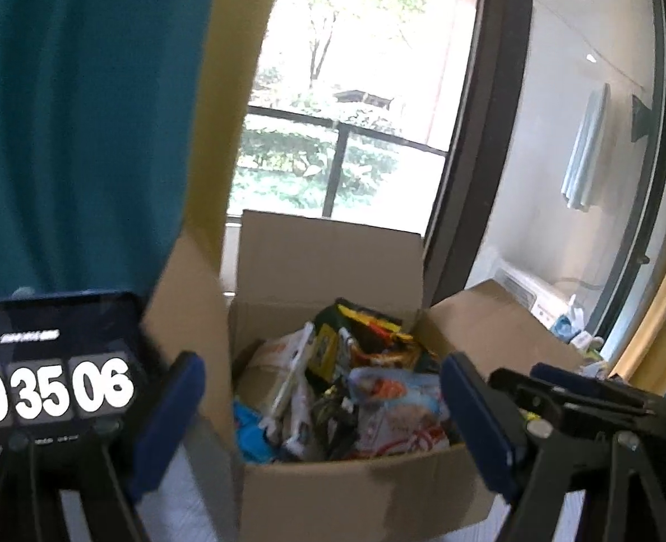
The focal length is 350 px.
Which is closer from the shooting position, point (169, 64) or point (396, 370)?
point (169, 64)

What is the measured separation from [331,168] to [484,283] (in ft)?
4.948

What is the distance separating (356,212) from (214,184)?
5.889 feet

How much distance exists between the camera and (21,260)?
0.212 meters

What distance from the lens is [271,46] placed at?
147.3 cm

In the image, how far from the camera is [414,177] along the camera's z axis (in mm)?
2078

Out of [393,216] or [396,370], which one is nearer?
[396,370]

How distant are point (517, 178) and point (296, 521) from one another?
2.355m

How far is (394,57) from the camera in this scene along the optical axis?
1.757m

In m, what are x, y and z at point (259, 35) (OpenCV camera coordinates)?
(-0.059, -0.195, 0.232)

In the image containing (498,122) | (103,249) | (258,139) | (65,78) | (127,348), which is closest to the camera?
(65,78)

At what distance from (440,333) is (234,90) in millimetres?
371

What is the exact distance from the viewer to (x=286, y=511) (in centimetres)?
19.5

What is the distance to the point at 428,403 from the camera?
27.3cm

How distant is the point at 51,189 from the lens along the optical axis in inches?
8.26

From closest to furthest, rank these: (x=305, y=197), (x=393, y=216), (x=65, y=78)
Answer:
(x=65, y=78)
(x=305, y=197)
(x=393, y=216)

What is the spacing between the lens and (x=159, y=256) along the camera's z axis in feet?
0.864

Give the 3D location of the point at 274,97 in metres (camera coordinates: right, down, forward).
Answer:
(-0.295, -0.903, 1.613)

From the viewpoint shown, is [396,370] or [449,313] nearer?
[396,370]

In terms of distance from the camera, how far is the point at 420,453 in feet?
0.762

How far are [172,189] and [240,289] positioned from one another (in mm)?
176

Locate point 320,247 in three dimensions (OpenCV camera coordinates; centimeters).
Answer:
(-1.6, -3.0, 43.8)

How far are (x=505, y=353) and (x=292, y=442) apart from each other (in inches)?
10.17
